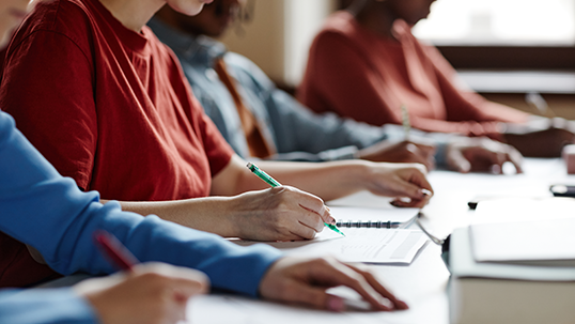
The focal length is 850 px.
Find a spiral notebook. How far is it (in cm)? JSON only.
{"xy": [373, 217], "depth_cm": 122.9}
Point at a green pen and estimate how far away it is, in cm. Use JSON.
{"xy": [277, 184], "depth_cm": 114.5}
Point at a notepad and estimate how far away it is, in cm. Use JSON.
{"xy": [356, 245], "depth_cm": 105.9}
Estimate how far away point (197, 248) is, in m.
0.894
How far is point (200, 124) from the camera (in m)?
1.394
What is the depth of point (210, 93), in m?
1.727
